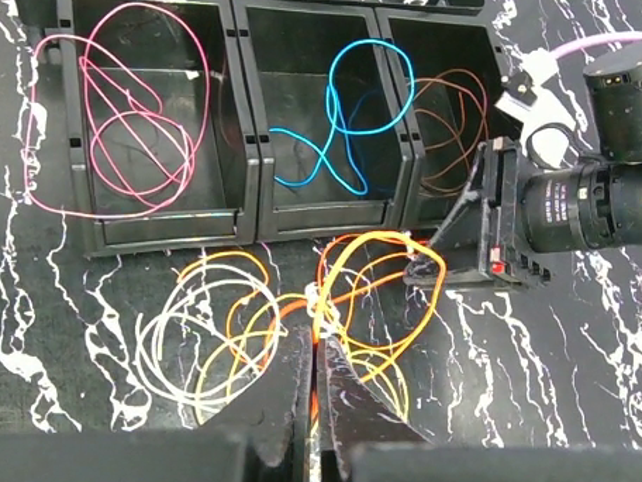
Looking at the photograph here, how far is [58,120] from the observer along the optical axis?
0.428 meters

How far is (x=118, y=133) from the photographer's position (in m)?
0.437

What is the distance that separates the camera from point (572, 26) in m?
0.677

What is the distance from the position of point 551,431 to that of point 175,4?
0.460 m

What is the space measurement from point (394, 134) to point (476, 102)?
11.6cm

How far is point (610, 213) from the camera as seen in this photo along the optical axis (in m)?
0.338

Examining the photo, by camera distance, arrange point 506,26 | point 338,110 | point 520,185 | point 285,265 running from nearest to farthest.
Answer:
point 520,185, point 285,265, point 338,110, point 506,26

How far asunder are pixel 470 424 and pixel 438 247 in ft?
0.499

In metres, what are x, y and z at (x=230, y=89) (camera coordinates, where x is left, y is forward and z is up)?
(0.065, 0.401, 0.108)

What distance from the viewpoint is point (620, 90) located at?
0.300 metres

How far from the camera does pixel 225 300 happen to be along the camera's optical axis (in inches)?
16.41

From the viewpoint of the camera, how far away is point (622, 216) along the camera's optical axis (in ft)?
1.086

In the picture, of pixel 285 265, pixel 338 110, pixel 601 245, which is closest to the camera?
pixel 601 245

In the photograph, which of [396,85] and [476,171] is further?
[396,85]

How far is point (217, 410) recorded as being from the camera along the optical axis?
0.290ft

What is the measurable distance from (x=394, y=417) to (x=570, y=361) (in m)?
0.473

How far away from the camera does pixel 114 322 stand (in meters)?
0.386

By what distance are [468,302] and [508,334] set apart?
0.158 ft

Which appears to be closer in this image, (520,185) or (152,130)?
(520,185)

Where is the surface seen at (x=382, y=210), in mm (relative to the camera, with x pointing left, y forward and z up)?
(-49, 441, 24)

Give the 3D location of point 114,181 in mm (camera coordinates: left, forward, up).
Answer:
(157, 421, 45)

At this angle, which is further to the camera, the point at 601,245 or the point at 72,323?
the point at 72,323

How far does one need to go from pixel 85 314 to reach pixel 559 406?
402mm
